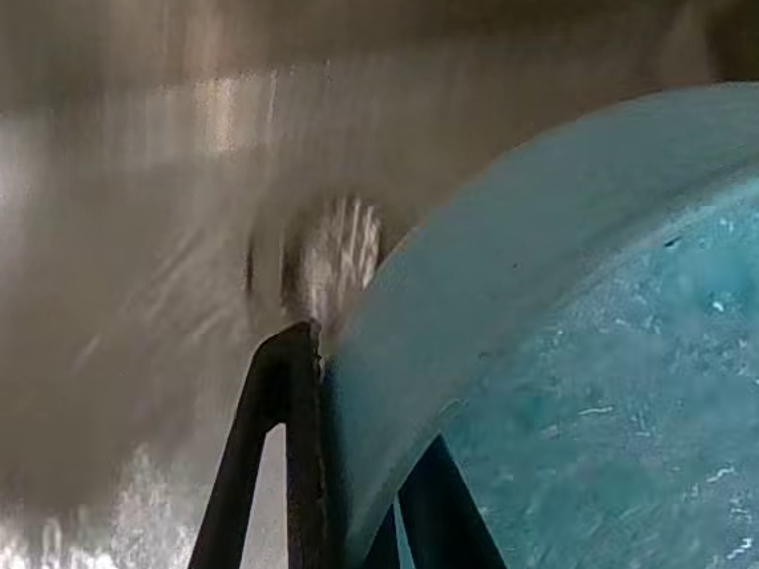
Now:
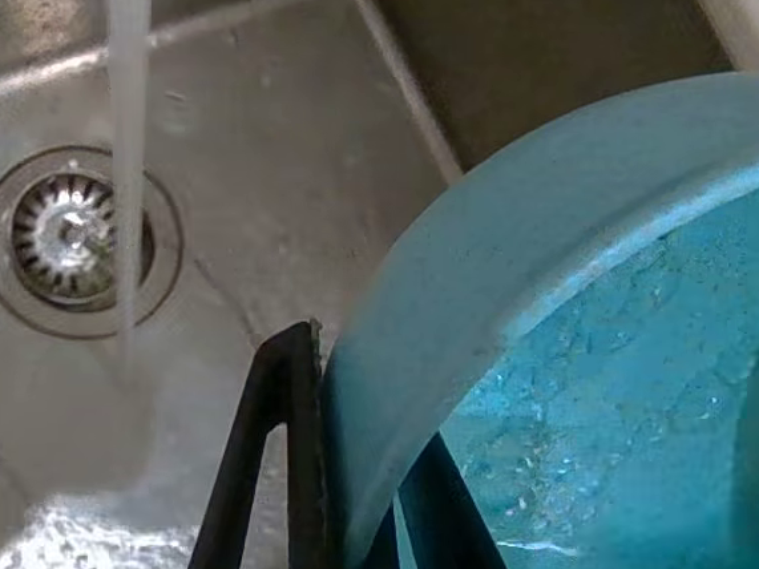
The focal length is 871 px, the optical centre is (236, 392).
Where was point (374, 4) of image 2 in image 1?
[712, 52]
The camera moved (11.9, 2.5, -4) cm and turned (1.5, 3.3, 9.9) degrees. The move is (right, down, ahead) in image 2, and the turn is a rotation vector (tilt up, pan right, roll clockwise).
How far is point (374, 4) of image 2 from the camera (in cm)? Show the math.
Same point in image 1: (712, 52)
Lens distortion: small
With the camera's turn undone = (712, 52) rotated by (-1.5, -3.3, -9.9) degrees = (584, 17)
Parallax in x = 584 - 374 = 210 px
Pixels from centre = 584 - 236 = 348 px
Depth = (focal length * move right - pixels from centre * move ahead) / parallax = (871 * 11.9 - 348 * (-4)) / 210 = (10364.9 - (-1392)) / 210 = 11756.9 / 210 = 56.0 cm
